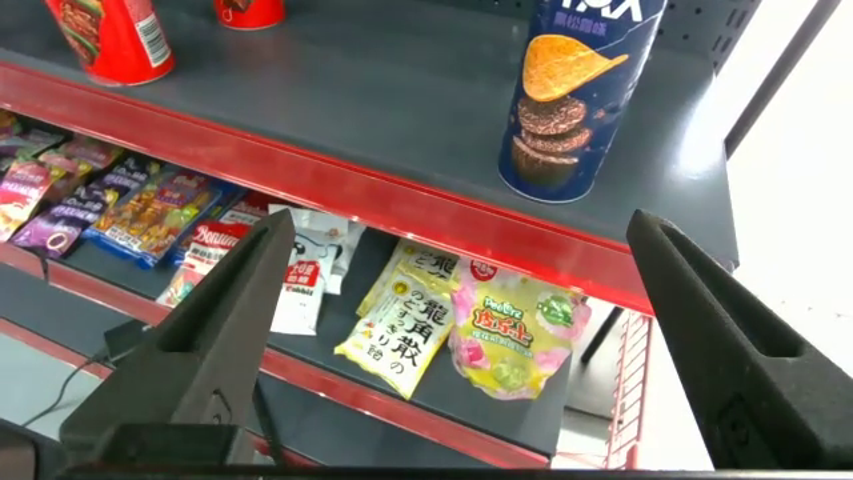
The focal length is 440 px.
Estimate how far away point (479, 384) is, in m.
0.614
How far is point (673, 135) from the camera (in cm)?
33.9
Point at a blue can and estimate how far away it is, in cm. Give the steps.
Position in the image: (576, 94)
Opposite edges: (521, 74), (624, 108)
Apparent size = sqrt((624 - 521)^2 + (108 - 74)^2) = 108 px
True size: about 5.7 cm
Depth = focal length * true size / apparent size = 440 * 5.7 / 108 = 23.2 cm
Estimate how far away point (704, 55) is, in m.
0.437
